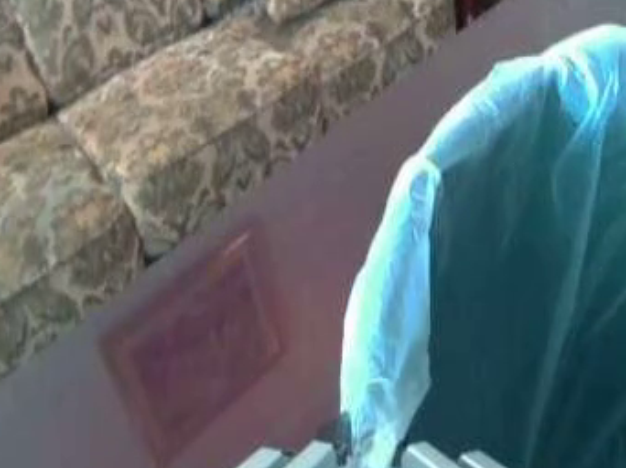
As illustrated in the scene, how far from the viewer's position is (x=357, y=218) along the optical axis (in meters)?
1.03

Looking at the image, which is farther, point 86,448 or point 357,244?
point 357,244

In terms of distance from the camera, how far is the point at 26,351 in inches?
50.00

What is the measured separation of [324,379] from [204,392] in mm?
174

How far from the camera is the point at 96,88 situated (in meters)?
1.86

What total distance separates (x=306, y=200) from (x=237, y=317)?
9.87 inches

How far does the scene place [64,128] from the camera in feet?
5.66

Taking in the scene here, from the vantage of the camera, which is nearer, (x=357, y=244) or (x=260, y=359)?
(x=260, y=359)

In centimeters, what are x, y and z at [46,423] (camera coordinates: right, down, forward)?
(-38.6, 20.6, 87.2)

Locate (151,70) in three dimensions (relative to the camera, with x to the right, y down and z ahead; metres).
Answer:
(-0.488, -0.371, 1.817)

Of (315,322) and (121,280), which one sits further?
(121,280)

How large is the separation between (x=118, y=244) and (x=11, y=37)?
0.71m

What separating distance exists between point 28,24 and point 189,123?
2.118 feet

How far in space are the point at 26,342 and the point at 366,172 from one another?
2.559 ft

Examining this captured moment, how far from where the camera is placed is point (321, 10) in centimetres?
181.9

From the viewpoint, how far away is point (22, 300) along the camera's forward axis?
1.29 m

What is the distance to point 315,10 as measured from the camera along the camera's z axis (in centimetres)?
181.4

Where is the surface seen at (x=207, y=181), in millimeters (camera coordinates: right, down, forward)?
(-259, -96, 1481)

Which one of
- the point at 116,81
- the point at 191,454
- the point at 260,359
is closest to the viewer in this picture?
the point at 191,454

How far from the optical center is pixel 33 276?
130.4 centimetres

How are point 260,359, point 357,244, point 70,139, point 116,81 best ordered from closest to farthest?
point 260,359 < point 357,244 < point 70,139 < point 116,81

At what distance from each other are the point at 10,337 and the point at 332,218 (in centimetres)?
75.0

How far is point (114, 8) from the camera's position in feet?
6.16
